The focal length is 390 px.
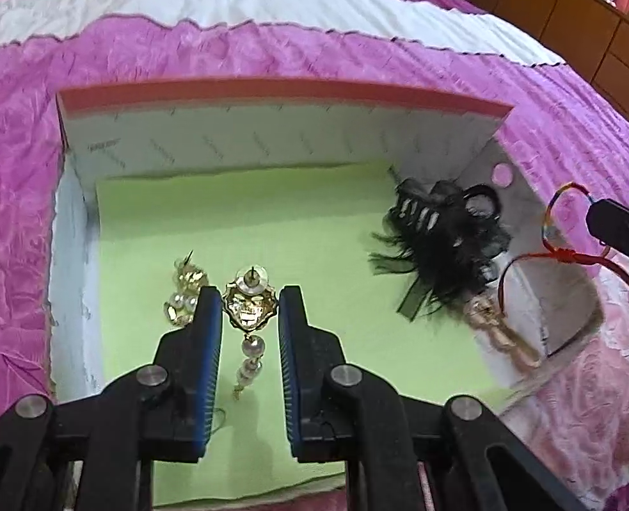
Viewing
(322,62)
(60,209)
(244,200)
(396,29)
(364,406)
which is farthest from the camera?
(396,29)

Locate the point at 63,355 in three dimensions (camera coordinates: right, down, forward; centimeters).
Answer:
(-8.9, 4.0, 11.9)

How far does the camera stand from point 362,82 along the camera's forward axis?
0.606ft

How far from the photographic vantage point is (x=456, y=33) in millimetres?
641

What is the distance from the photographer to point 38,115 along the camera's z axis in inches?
8.49

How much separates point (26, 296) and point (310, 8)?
1.785 ft

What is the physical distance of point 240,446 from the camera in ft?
0.499

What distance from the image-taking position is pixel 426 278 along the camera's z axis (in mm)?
226

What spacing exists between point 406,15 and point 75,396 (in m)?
0.764

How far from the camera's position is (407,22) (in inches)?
23.35

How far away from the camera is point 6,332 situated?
142 millimetres

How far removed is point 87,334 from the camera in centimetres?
15.9

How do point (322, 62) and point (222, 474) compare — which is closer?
point (222, 474)

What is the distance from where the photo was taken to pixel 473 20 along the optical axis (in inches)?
31.73

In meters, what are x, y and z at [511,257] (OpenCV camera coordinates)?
(0.145, 0.006, 0.263)

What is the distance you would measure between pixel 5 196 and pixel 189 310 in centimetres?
13.8

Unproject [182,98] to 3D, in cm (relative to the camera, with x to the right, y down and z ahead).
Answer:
(-5.7, -6.9, 15.6)

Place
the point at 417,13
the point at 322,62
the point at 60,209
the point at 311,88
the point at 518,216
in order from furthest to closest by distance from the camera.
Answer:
the point at 417,13
the point at 322,62
the point at 518,216
the point at 311,88
the point at 60,209

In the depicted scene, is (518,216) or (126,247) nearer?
(126,247)

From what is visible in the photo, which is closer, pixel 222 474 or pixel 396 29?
pixel 222 474

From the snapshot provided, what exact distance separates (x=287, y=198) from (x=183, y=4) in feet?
1.202

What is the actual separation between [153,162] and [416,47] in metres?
0.473

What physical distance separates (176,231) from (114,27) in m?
0.274
